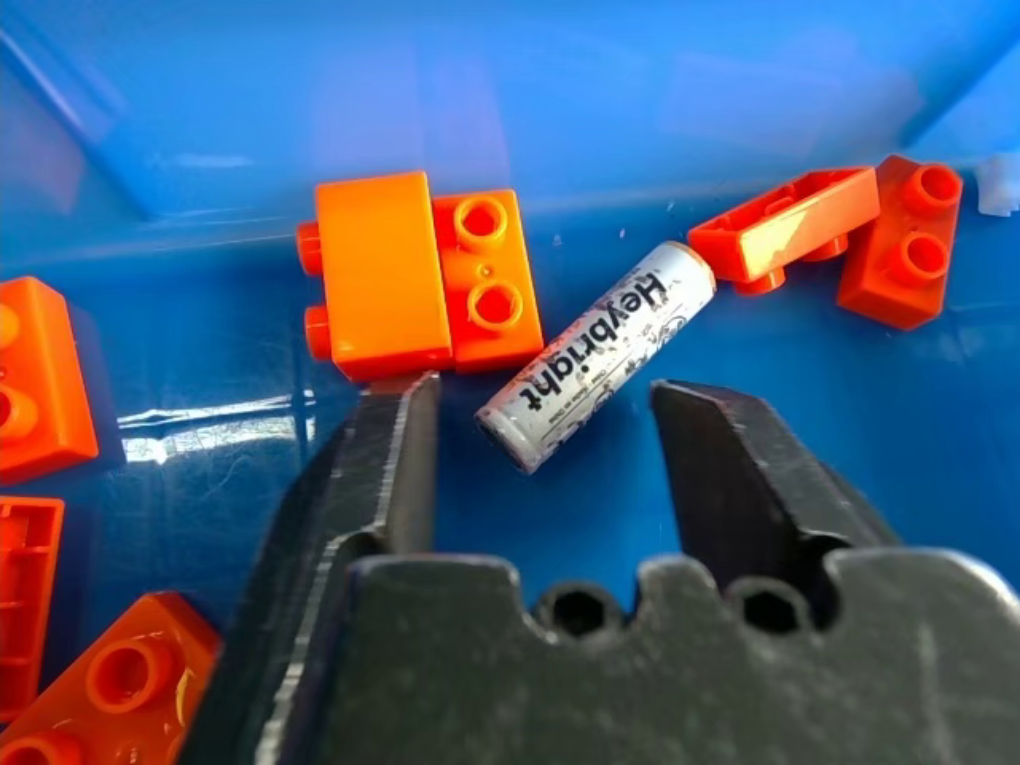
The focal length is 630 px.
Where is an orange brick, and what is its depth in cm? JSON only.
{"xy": [480, 231], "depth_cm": 10.7}
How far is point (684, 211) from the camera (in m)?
0.125
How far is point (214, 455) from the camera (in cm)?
10.5
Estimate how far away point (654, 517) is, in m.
0.107
